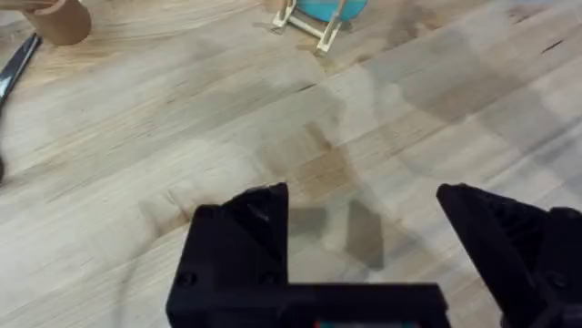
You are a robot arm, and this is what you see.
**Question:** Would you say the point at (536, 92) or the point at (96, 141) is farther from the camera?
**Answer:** The point at (536, 92).

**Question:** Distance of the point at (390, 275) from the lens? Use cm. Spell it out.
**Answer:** Forty-one centimetres.

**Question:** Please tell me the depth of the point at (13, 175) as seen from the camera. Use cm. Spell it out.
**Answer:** Thirty-seven centimetres.

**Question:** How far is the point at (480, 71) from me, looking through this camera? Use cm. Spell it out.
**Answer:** Forty-nine centimetres.

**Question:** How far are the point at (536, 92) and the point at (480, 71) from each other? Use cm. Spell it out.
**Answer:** Nine centimetres.

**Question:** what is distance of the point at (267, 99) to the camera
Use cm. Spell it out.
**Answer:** Forty-three centimetres.

